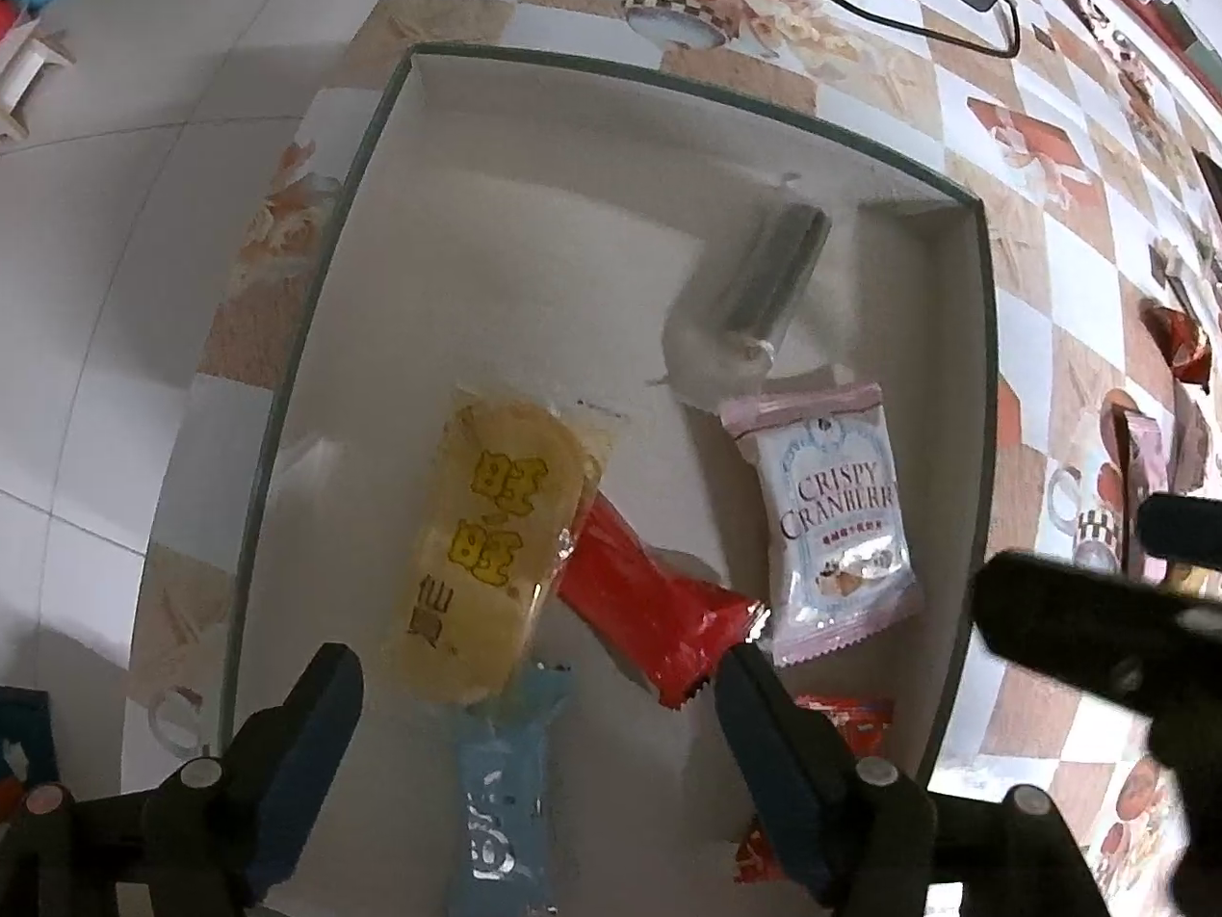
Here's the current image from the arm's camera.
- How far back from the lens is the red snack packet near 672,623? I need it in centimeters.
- The camera is 15.6 centimeters from the red snack packet near 672,623.
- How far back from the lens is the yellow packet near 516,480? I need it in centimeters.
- The camera is 14.4 centimeters from the yellow packet near 516,480.
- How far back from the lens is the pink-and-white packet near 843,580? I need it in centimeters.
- The camera is 15.8 centimeters from the pink-and-white packet near 843,580.
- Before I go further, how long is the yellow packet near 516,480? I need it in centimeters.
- Estimated 8.2 centimeters.
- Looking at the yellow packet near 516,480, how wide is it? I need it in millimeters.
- 36 millimeters, roughly.
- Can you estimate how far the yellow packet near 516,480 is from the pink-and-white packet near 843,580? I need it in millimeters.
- They're about 100 millimeters apart.
